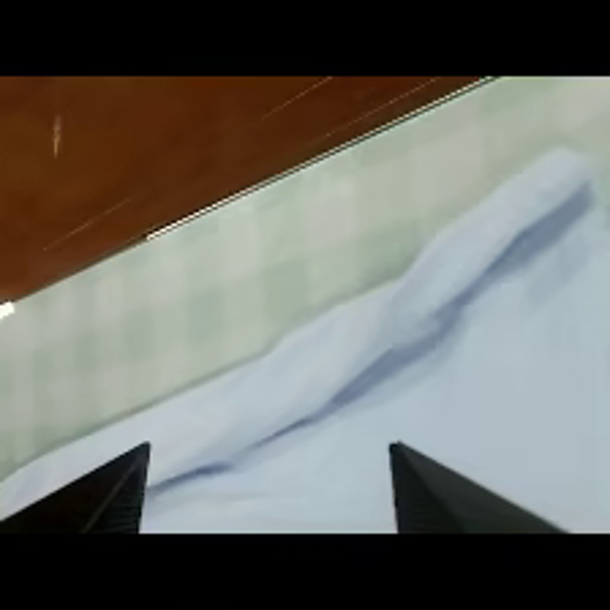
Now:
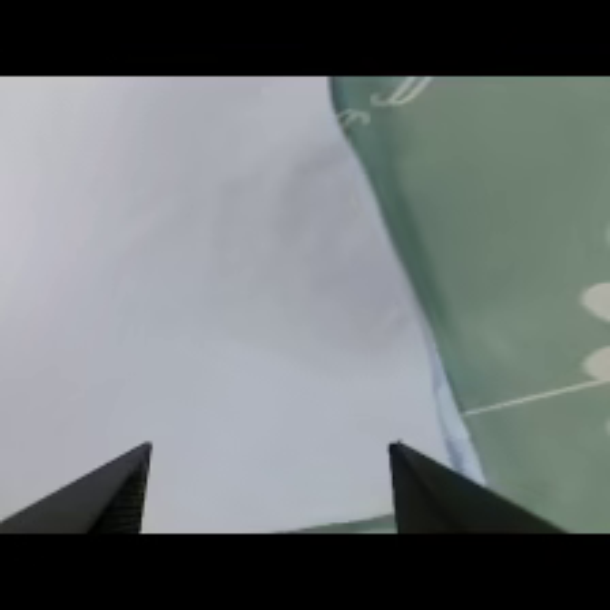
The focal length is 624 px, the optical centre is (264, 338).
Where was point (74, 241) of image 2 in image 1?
out of view
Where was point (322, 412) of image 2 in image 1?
out of view
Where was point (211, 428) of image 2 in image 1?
out of view
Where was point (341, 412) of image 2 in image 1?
out of view
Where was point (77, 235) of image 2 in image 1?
out of view
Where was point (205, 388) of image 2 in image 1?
out of view
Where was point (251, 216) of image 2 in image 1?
out of view
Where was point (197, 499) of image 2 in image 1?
out of view
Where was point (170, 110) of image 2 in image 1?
out of view
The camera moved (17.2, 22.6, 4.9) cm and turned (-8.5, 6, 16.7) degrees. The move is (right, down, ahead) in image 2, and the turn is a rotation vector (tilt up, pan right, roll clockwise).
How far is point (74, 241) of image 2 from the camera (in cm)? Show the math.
Match in image 1: out of view, so can't triangulate
Estimated depth ≈ 34.5 cm
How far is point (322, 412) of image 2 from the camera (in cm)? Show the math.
Match in image 1: out of view, so can't triangulate
Estimated depth ≈ 27.6 cm
